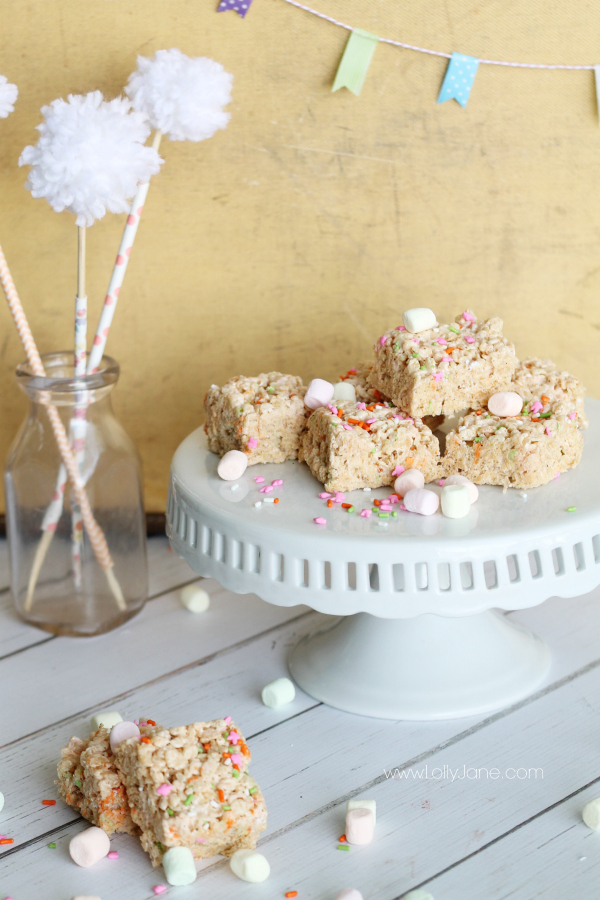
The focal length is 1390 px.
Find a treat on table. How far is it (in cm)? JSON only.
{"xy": [191, 789], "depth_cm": 55.1}
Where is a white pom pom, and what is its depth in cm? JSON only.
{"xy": [90, 156], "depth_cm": 62.1}
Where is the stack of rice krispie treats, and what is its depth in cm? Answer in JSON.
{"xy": [412, 412], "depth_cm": 61.5}
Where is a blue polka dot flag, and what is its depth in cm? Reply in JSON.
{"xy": [459, 79], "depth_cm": 71.1}
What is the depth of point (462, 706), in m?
0.64
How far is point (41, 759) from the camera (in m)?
0.62
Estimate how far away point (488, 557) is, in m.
0.57
